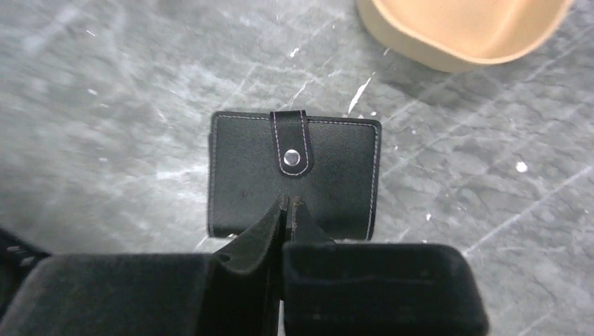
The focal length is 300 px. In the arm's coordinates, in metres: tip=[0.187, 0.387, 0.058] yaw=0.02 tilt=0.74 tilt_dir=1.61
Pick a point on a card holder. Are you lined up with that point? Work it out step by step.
Card holder: at (287, 153)
Spot straight below the gripper: (295, 184)
Error right in the image ≈ -0.006 m
Error up in the image ≈ 0.020 m
Image right, in the arm's axes = (cos(yaw), sin(yaw)) = (cos(0.02), sin(0.02)) = (1.000, 0.020)
Image up, in the arm's axes = (-sin(yaw), cos(yaw)) = (-0.020, 1.000)
Move = error right · image right + error up · image up = -0.006 · (1.000, 0.020) + 0.020 · (-0.020, 1.000) = (-0.006, 0.020) m
Goal = tip + move = (0.187, 0.387) + (-0.006, 0.020) = (0.181, 0.407) m
Length of the move = √((-0.006)² + 0.020²) = 0.021 m
Lined up (within 0.02 m)? 0.021 ≥ 0.02, so no
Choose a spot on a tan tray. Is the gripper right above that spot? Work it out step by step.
Tan tray: at (459, 35)
Spot straight below the gripper: (295, 184)
Error right in the image ≈ 0.100 m
Error up in the image ≈ 0.093 m
Image right, in the arm's axes = (cos(yaw), sin(yaw)) = (cos(0.02), sin(0.02)) = (1.000, 0.020)
Image up, in the arm's axes = (-sin(yaw), cos(yaw)) = (-0.020, 1.000)
Move = error right · image right + error up · image up = 0.100 · (1.000, 0.020) + 0.093 · (-0.020, 1.000) = (0.098, 0.095) m
Goal = tip + move = (0.187, 0.387) + (0.098, 0.095) = (0.285, 0.482) m
Length of the move = √(0.098² + 0.095²) = 0.136 m
Lined up (within 0.02 m)? 0.136 ≥ 0.02, so no
